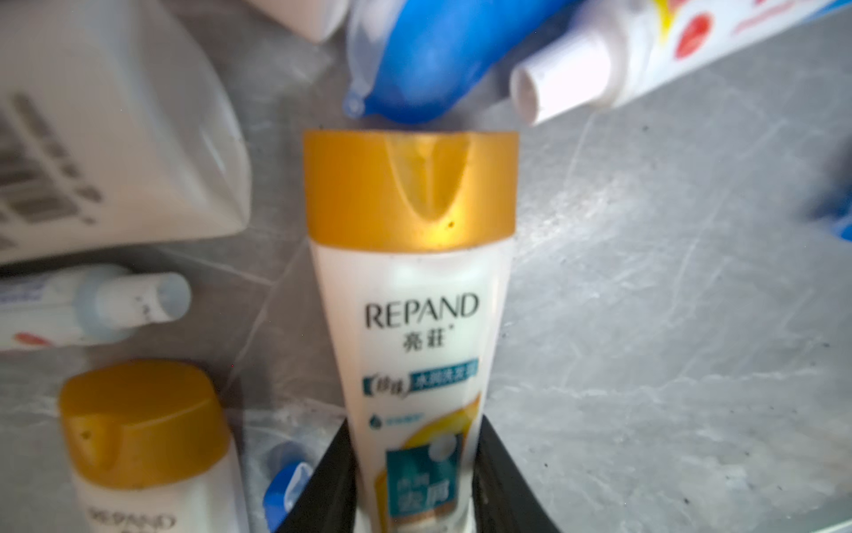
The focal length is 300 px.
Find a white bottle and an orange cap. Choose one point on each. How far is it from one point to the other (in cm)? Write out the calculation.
White bottle: pixel (81, 306), depth ≈ 6.3 cm
Orange cap: pixel (146, 431), depth ≈ 7.0 cm
Offset across the image ≈ 3.0 cm
Depth offset = 7.0 − 6.3 = 0.7 cm
Distance = √(offset across the image² + depth offset²) = √(3.0² + 0.7²) = 3.1 cm
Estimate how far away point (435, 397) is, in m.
0.06
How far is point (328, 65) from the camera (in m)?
0.06
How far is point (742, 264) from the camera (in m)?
0.09
